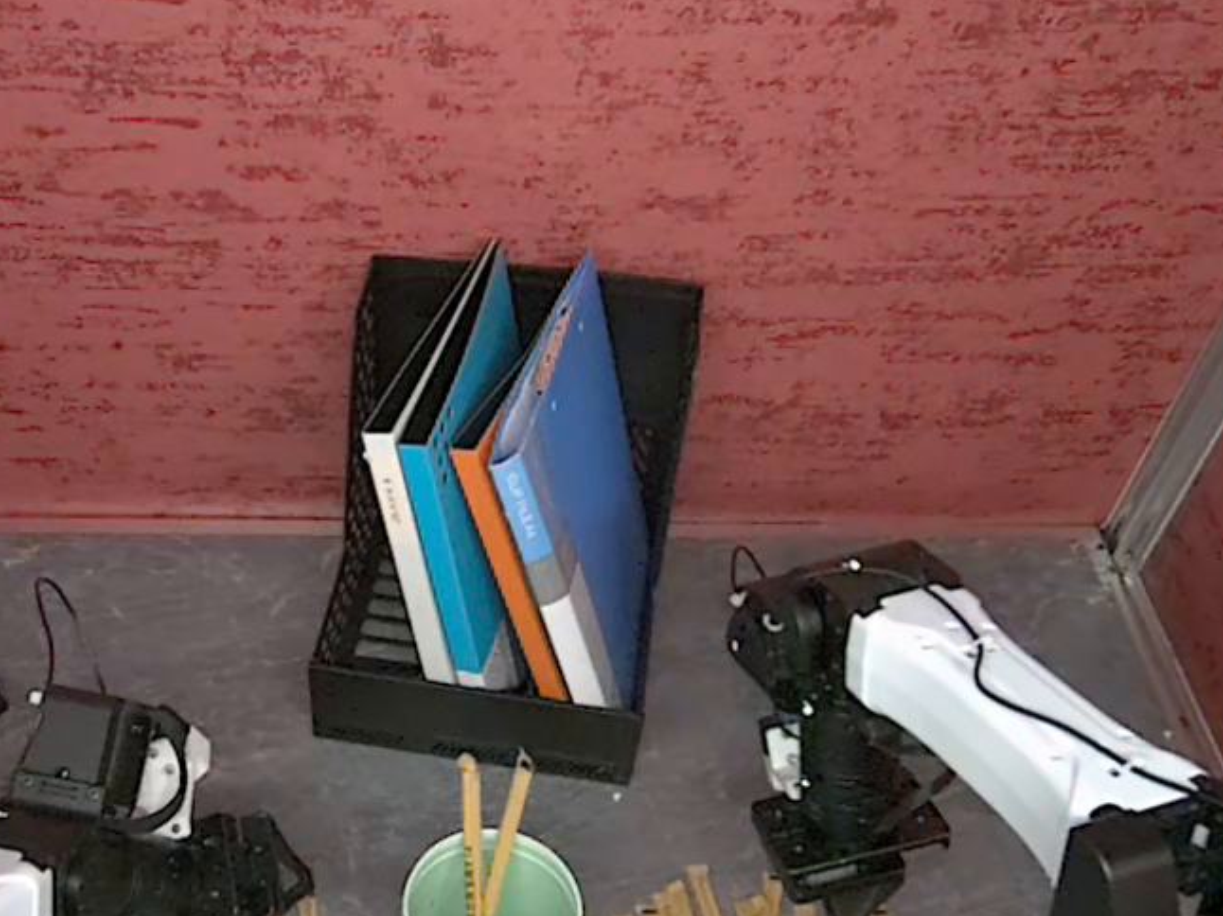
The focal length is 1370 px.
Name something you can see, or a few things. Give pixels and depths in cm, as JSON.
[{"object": "teal book", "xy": [447, 546], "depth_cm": 91.1}, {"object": "orange book", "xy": [472, 458], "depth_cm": 86.9}, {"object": "black mesh file holder", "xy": [368, 680], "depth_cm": 102.4}, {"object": "blue folder", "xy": [565, 422], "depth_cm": 90.7}]
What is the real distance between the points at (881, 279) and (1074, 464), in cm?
29.7
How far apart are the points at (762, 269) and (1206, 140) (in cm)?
31.5
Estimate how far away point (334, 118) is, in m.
0.956
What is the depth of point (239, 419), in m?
1.172
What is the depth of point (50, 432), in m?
1.184
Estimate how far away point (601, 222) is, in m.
1.015
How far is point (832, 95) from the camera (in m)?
0.938
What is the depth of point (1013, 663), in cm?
63.8
